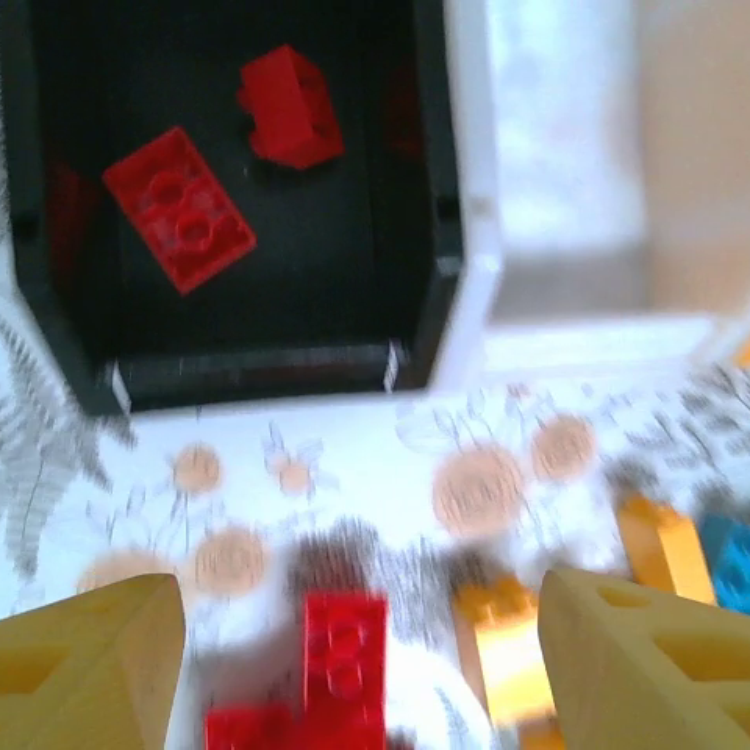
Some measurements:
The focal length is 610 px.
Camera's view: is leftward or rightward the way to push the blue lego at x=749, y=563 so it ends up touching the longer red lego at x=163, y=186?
leftward

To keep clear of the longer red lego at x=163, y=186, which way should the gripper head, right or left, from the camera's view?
right

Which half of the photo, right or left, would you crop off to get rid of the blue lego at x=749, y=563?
right

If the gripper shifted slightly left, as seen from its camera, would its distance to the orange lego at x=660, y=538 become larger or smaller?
larger

